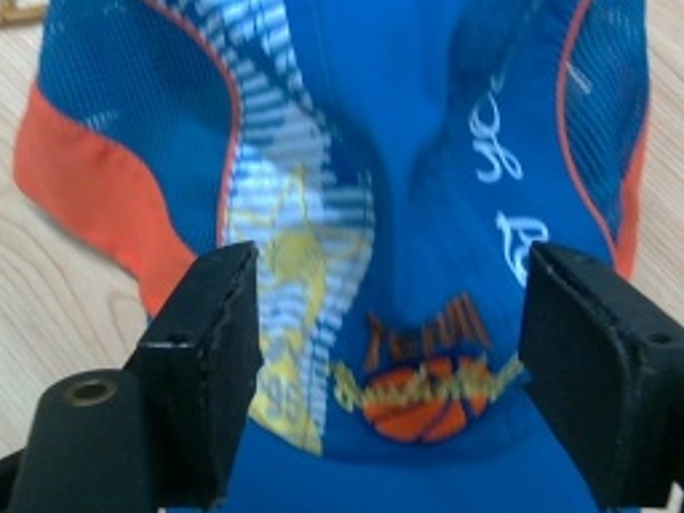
<question>Which is more close to camera, the spot at (370, 321) or the spot at (17, 68)?</question>
<answer>The spot at (370, 321) is in front.</answer>
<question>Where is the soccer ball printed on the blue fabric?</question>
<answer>It's a basketball, printed between the gripper's jaws.</answer>
<question>camera distance: the spot at (351, 28) less than the spot at (527, 490)? (yes/no)</question>
<answer>Yes.</answer>
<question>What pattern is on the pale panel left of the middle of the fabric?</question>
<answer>It has blue and white stripes with yellow printing over them.</answer>
<question>What's the distance from my viewpoint to the point @ (407, 129)?</question>
<answer>That's 121 mm.</answer>
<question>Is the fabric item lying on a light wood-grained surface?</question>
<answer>Yes, it is.</answer>
